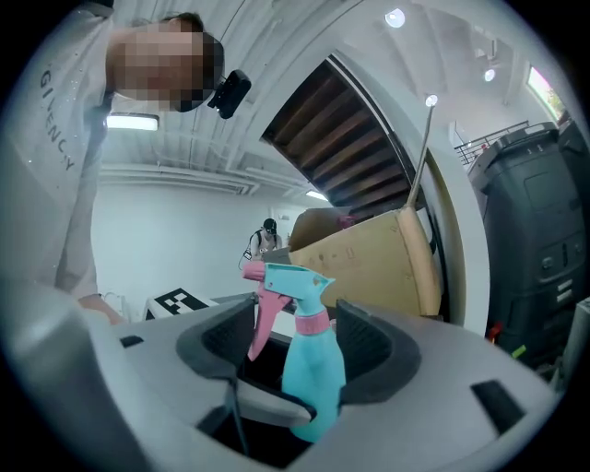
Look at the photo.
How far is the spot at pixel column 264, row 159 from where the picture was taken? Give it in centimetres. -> 225.4
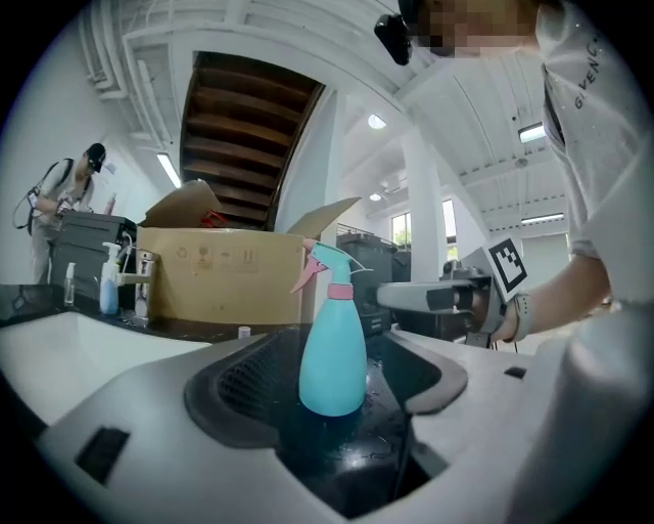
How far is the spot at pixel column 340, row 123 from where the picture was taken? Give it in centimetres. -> 94.6
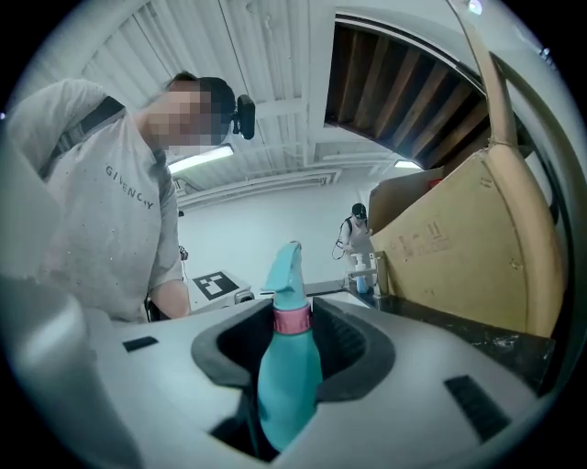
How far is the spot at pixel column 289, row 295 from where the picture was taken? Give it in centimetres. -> 10.6
